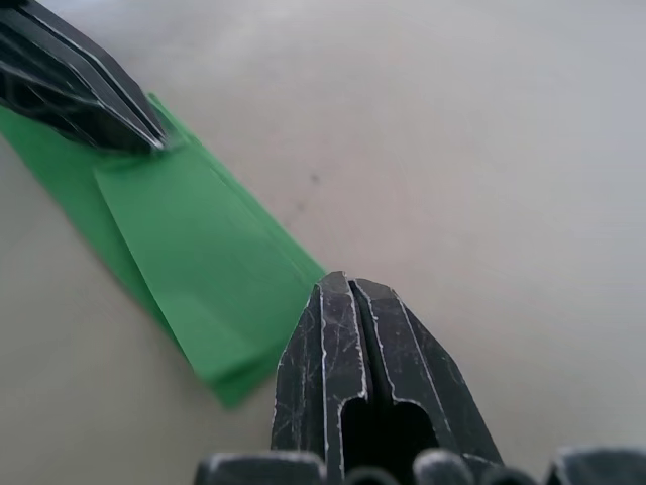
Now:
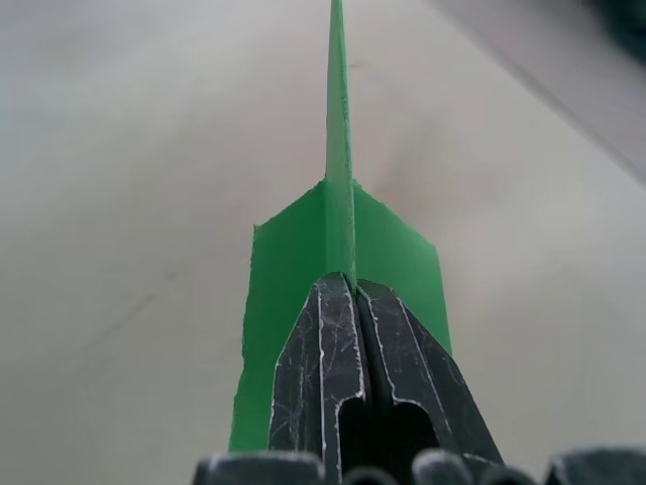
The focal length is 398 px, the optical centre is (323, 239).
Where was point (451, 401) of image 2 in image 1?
on the gripper
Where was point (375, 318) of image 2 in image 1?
on the gripper
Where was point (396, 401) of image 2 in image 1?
on the gripper
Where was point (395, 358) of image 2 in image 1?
on the gripper
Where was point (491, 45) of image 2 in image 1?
out of view
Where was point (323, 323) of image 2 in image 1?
on the gripper
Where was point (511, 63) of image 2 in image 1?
out of view
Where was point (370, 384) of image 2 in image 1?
on the gripper
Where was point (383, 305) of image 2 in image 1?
on the gripper
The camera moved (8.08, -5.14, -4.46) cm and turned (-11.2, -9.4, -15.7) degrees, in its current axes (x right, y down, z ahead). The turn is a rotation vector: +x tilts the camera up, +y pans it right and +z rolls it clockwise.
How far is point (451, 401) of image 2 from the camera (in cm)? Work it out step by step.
Same point in image 1: it moves with the camera, so can't triangulate
Estimated depth ≈ 6.0 cm
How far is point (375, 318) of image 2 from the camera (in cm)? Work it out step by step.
Same point in image 1: it moves with the camera, so can't triangulate
Estimated depth ≈ 7.2 cm
